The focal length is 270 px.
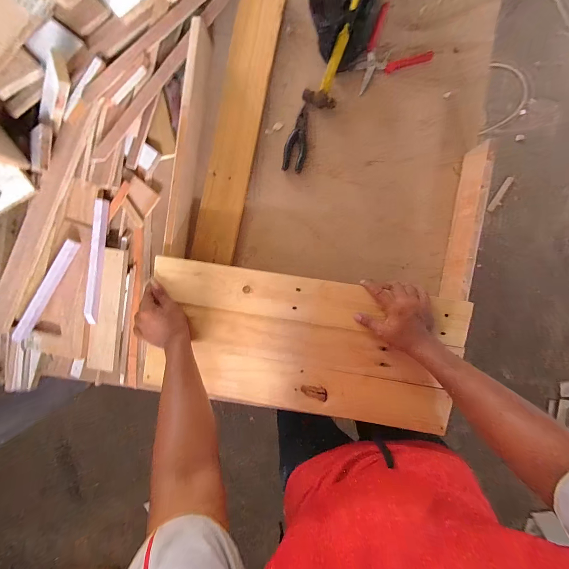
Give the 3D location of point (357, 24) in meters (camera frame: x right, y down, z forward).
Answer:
(0.155, -0.553, 0.574)

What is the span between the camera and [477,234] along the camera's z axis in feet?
1.810

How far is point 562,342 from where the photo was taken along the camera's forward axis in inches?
54.80

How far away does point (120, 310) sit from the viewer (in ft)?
2.146

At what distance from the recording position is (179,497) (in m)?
0.340

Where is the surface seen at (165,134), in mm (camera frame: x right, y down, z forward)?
(-284, -359, 646)

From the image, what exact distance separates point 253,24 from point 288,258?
1.711 ft

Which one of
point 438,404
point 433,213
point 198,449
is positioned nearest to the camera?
point 198,449

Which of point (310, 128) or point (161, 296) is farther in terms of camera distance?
point (310, 128)

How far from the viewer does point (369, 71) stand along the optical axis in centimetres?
61.4

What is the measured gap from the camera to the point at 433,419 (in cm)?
55.1

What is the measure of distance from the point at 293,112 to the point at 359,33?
20.6cm

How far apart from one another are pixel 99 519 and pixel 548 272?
9.330 feet

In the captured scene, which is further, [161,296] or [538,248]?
[538,248]

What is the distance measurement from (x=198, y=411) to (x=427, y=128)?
748 millimetres

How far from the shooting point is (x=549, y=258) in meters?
1.378

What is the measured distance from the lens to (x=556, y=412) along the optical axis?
133.4 centimetres

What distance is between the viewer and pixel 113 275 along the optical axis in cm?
64.2

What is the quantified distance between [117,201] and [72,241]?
13.4cm

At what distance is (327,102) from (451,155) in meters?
0.308

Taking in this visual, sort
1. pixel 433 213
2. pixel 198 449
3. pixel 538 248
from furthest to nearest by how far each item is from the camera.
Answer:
pixel 538 248 → pixel 433 213 → pixel 198 449

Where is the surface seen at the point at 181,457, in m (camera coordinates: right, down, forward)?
(-0.143, 0.241, 0.376)

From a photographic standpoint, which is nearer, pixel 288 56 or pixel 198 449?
pixel 198 449
